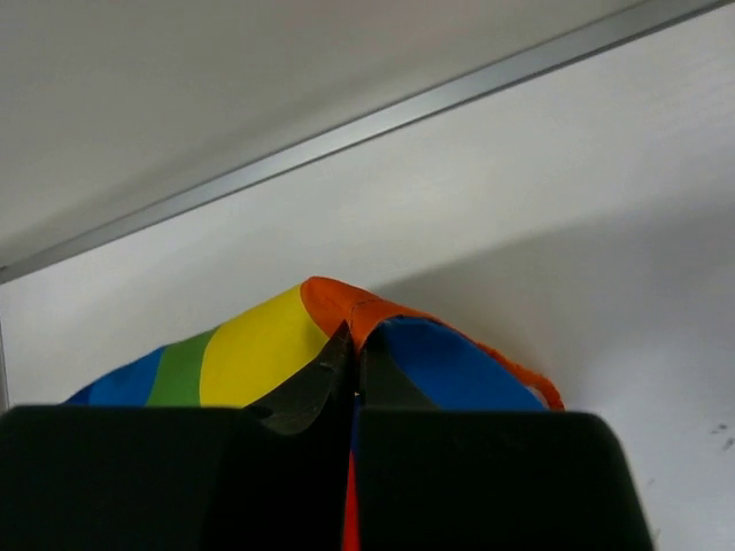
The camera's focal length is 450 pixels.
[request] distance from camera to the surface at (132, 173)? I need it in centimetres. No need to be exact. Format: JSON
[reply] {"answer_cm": 43}
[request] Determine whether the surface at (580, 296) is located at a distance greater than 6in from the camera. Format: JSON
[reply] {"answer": true}
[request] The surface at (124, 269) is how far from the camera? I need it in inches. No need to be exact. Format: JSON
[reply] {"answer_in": 21}
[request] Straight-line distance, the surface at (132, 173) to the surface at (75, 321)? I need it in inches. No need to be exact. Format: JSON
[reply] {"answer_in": 10}
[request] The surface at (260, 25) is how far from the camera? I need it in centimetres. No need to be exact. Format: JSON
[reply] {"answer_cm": 27}
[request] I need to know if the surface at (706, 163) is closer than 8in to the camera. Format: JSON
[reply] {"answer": false}
